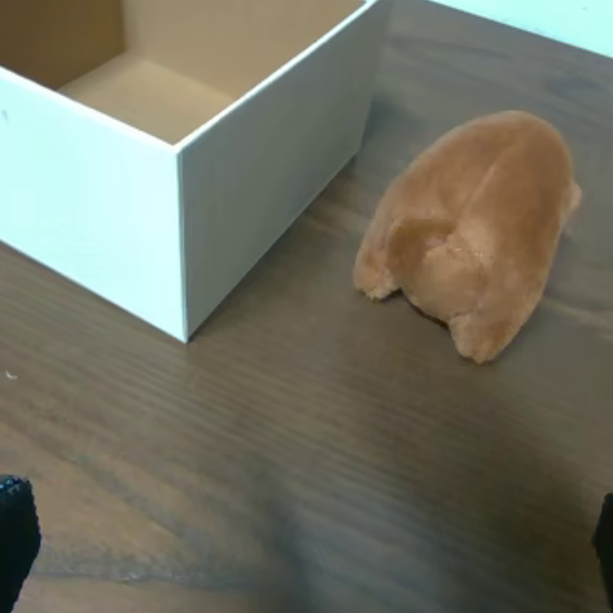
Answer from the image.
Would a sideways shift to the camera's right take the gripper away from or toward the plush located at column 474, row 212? toward
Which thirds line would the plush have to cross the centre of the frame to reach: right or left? left
